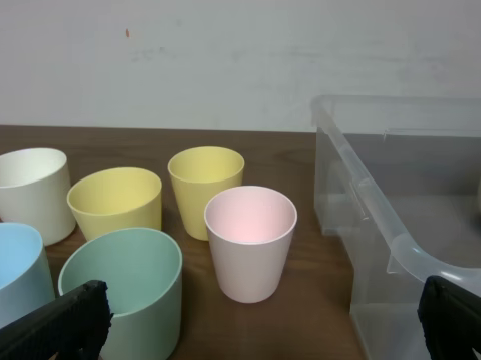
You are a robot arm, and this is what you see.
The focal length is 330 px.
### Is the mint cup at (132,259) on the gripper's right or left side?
Left, I think.

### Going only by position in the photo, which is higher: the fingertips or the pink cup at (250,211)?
The pink cup at (250,211) is higher in the photo.

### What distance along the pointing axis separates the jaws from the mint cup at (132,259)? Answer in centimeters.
12.9 cm more.

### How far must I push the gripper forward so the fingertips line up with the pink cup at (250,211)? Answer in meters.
0.189 m forward.

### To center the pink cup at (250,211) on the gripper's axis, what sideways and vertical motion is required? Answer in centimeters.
Move the gripper 0.7 cm left and 8.7 cm down.

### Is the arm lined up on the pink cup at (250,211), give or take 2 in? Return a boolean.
false

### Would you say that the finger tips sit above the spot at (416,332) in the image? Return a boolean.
True.

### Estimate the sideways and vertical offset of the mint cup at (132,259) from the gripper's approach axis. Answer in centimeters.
In the gripper's own frame, pointing the fingers straight at the mint cup at (132,259) calls for a shift of 9.7 cm left and 9.4 cm down.

